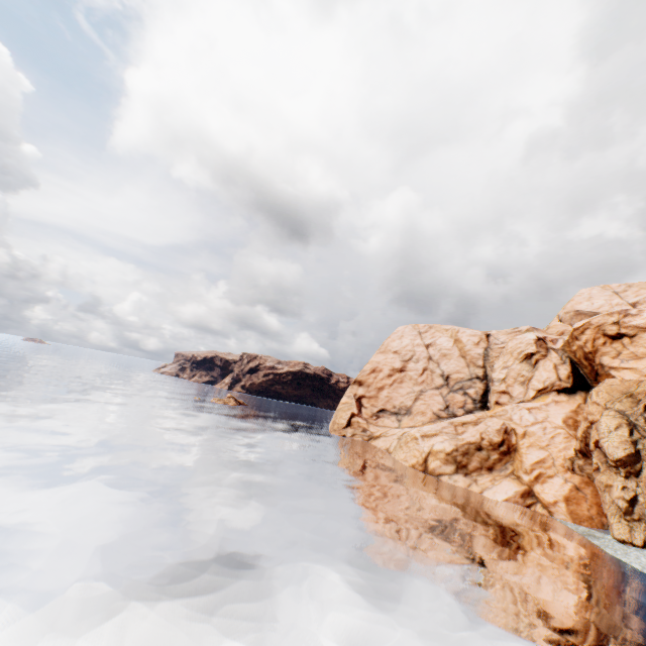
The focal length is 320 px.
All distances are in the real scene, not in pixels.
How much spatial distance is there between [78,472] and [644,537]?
4118 centimetres

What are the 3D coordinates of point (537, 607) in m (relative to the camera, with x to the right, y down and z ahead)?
(10.25, 13.58, 15.44)

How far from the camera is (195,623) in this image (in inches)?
420

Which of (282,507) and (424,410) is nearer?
(282,507)

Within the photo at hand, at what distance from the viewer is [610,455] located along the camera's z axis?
26969 mm

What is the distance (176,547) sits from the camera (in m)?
14.7

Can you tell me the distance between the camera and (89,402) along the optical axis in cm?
4572

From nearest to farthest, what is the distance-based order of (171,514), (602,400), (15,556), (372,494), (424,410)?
(15,556) → (171,514) → (372,494) → (602,400) → (424,410)

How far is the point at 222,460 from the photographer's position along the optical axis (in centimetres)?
2956

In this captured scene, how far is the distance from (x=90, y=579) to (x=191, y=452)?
19.3 m

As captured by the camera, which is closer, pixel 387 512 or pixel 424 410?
pixel 387 512

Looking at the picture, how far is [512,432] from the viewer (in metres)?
39.9

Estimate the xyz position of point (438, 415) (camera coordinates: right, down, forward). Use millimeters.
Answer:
(22307, 17826, 62344)

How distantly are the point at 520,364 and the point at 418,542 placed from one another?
4100 cm

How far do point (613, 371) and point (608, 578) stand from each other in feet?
96.8

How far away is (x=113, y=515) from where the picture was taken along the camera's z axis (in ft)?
54.1

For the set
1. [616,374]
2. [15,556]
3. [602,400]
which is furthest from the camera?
[616,374]

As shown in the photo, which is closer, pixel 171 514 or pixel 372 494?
pixel 171 514

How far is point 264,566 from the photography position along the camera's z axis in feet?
47.5

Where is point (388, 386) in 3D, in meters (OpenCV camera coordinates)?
(14.31, 13.87, 71.00)

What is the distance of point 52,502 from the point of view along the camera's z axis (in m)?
16.6

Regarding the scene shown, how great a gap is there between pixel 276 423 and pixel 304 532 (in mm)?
42049

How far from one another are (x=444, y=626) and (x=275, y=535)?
8830 millimetres
